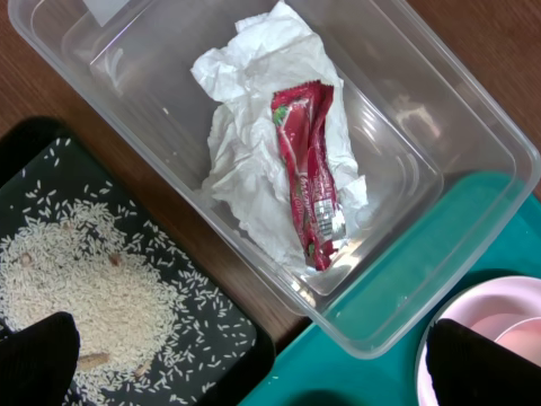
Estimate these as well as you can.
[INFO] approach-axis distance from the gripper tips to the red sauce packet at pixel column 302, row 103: 20.6 cm
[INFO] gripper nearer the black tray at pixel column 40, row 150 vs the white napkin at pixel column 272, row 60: the white napkin
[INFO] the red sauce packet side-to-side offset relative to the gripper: 3.6 cm right
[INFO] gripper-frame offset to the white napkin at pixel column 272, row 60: 1.4 cm right / 4.7 cm up / 24.1 cm forward
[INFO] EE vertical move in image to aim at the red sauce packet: up
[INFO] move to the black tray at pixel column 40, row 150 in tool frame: 18.0 cm left / 2.2 cm down / 22.3 cm forward
